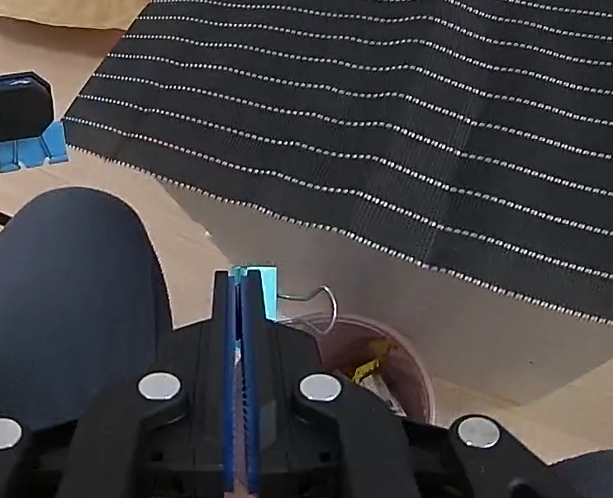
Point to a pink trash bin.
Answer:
(388, 371)

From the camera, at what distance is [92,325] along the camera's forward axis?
313 millimetres

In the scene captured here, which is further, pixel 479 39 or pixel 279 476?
pixel 479 39

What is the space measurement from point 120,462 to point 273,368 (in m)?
0.036

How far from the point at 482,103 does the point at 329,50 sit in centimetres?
9.8

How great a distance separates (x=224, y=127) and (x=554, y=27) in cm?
20.7

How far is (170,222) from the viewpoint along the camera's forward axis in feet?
2.833

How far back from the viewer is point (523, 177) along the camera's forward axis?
22.7 cm

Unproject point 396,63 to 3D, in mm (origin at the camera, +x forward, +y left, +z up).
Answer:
(269, -52, 102)

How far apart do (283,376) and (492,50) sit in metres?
0.240

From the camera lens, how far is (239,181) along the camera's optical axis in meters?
0.262

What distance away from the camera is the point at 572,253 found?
208mm

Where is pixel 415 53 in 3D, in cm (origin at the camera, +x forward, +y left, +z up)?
(26.7, -6.4, 10.7)

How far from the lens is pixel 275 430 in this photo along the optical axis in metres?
0.080

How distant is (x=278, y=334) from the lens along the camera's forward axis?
10.3 cm

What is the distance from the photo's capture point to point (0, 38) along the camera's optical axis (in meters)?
1.242

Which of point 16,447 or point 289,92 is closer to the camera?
point 16,447

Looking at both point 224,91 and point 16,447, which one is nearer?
point 16,447
